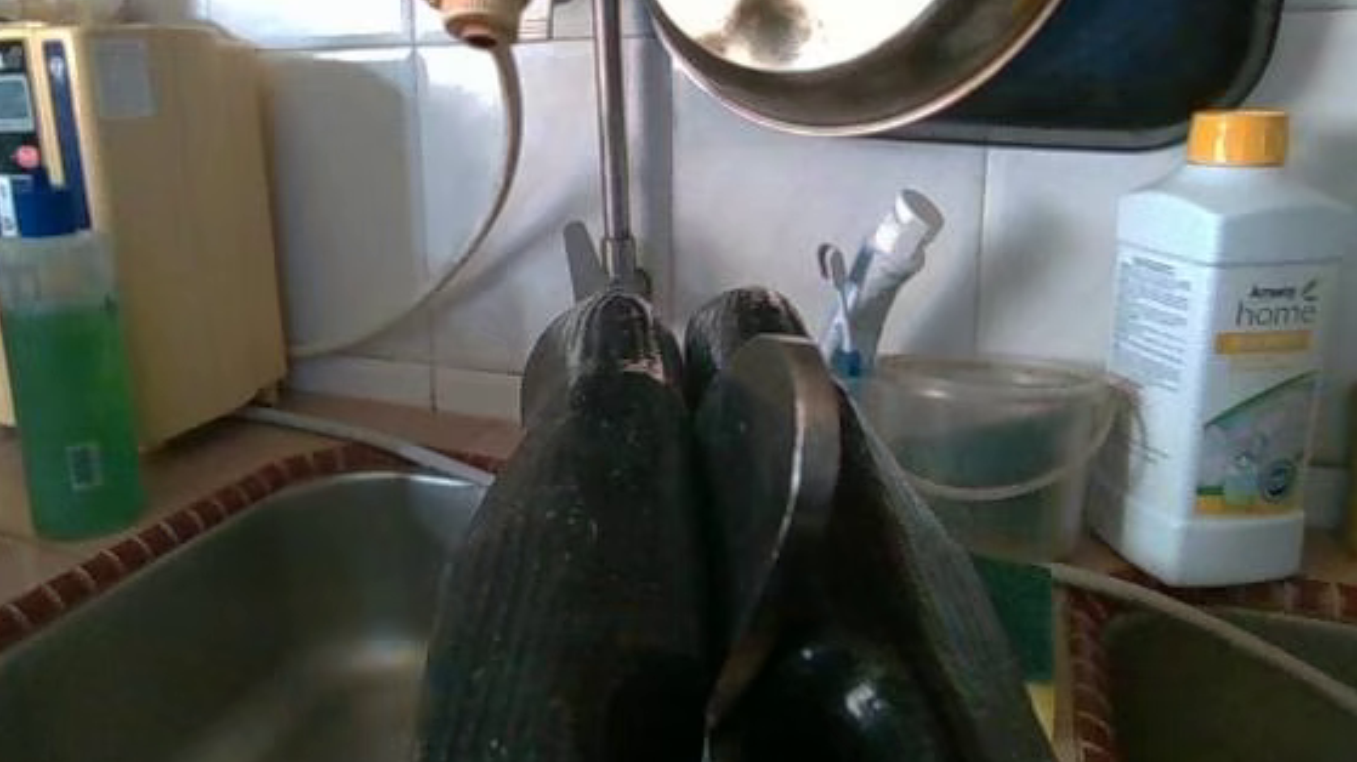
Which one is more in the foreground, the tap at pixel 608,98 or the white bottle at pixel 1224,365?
white bottle
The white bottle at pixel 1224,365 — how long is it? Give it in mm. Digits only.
223
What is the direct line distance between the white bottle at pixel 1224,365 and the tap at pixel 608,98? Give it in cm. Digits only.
35.4
